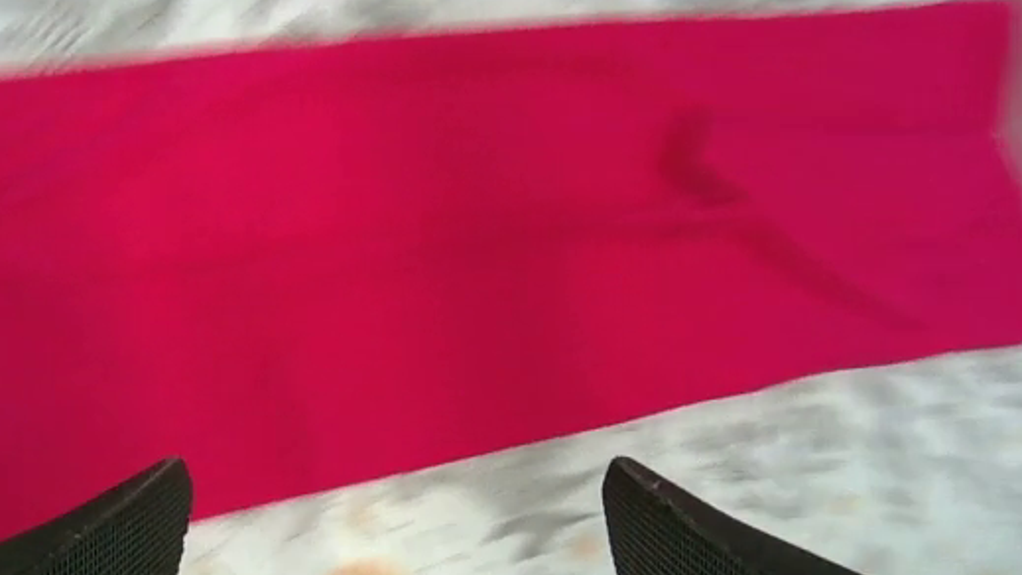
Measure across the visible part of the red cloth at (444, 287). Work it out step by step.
Actual span: about 20.5 cm
Opposite edges: (409, 41), (468, 456)
Span in pixels = sqrt((468 - 409)^2 + (456 - 41)^2) = 419 px
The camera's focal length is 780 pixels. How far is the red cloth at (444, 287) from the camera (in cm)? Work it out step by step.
Depth = focal length * actual span / span in pixels = 780 * 20.5 / 419 = 38.2 cm
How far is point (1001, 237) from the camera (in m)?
0.448
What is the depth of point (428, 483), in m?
0.375
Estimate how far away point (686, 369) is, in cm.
40.4
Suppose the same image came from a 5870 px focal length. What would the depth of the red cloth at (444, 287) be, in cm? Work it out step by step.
Depth = focal length * actual span / span in pixels = 5870 * 20.5 / 419 = 287.2 cm
